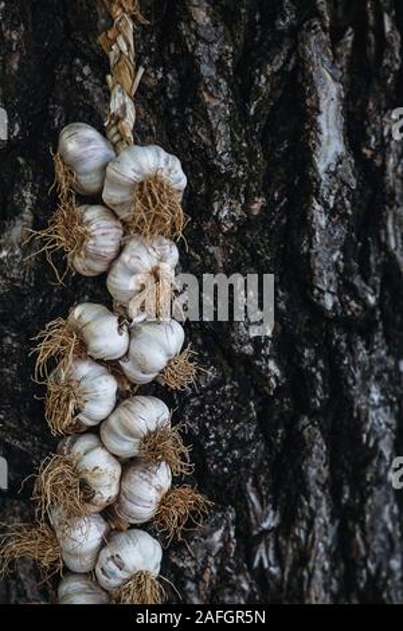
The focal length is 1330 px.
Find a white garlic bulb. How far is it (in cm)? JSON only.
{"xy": [143, 273], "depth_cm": 81.8}
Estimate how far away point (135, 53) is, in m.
0.83
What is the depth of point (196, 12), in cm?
83.4
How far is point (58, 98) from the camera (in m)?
0.83
